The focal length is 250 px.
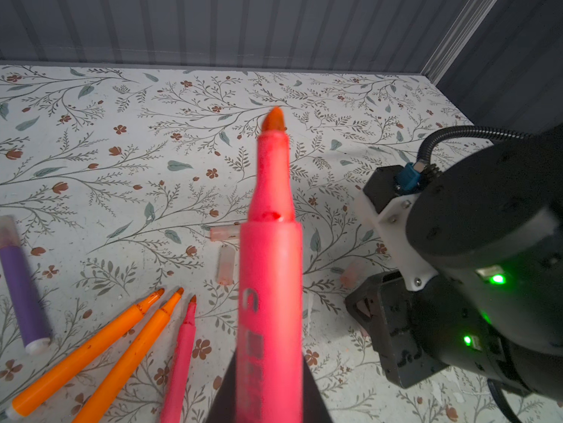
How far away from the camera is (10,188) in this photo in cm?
25.7

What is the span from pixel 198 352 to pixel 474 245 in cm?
22.1

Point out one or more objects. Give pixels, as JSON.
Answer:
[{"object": "pink-red marker pen", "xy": [270, 260]}]

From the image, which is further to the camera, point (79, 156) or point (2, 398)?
point (79, 156)

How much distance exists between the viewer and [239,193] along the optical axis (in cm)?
33.0

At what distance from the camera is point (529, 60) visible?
55.2cm

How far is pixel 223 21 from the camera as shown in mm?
456

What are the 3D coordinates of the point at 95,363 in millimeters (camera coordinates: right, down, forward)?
(-154, 118, 199)

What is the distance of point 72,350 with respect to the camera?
199 mm

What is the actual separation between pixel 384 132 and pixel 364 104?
79mm

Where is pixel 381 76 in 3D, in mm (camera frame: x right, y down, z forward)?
(235, -300, 618)

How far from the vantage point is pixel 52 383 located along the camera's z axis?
0.580 feet

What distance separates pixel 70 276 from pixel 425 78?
809mm

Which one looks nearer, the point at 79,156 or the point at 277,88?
the point at 79,156

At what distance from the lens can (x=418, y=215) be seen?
12.8cm

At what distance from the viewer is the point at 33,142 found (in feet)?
0.96

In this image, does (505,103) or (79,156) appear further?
(505,103)

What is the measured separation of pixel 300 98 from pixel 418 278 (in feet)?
1.29
